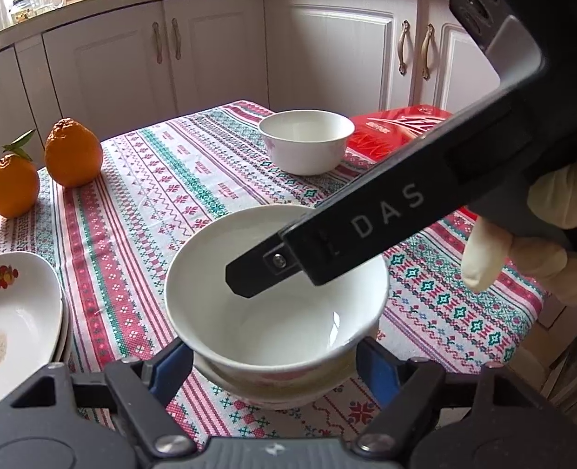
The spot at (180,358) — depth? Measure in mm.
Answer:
Looks like 124 millimetres.
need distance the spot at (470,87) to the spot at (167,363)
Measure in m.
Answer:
About 0.807 metres, straight-line.
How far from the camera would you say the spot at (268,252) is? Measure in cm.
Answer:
12.7 centimetres.
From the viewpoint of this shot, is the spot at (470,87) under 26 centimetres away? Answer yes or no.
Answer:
no
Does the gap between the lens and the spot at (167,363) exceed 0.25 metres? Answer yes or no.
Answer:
no
